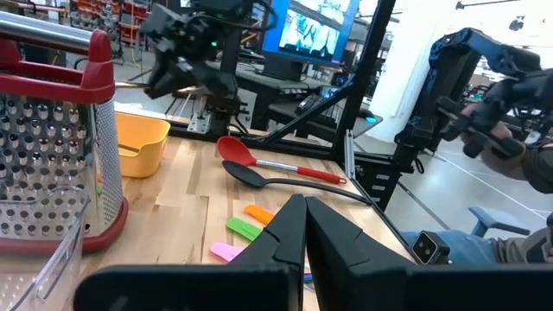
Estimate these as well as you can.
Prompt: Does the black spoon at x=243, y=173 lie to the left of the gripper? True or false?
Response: true

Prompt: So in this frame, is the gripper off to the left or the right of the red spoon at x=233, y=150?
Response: right

